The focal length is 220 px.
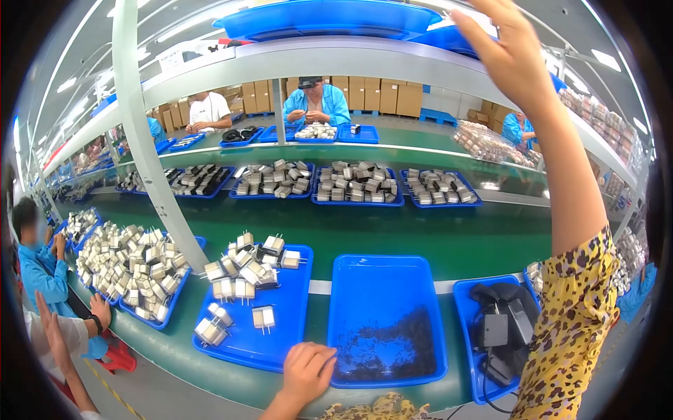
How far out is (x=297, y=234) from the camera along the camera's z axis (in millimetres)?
822

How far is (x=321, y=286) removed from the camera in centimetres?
49.4

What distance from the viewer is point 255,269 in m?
0.448

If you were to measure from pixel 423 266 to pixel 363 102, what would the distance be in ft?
18.520

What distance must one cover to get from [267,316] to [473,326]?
471 mm

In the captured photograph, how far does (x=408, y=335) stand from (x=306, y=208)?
54.6 centimetres

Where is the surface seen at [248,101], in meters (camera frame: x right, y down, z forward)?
(-2.420, -3.121, 5.140)

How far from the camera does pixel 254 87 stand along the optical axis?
489.9 centimetres

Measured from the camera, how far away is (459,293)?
442 millimetres

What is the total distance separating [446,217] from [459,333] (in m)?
0.483

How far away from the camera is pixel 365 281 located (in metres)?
0.507

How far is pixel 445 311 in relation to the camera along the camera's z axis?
0.453m

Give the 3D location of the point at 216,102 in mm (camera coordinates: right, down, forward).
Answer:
(-1201, -1120, 1745)

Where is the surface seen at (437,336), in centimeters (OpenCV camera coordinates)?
(22.1, 26.8, 36.9)

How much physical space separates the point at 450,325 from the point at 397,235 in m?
0.413

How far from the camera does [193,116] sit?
72.02 inches

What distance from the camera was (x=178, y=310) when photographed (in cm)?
41.2

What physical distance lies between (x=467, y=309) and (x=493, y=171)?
134.2cm
